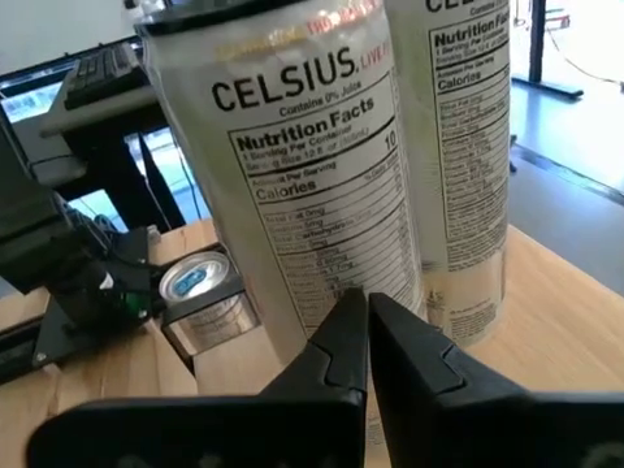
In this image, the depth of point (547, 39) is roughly 319.4 centimetres.
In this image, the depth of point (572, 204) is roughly 179.2 centimetres.
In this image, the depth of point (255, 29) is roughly 7.7 centimetres.
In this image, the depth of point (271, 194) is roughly 9.5 centimetres.
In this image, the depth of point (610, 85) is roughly 259.3 centimetres.
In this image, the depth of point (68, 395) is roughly 43.1 centimetres.
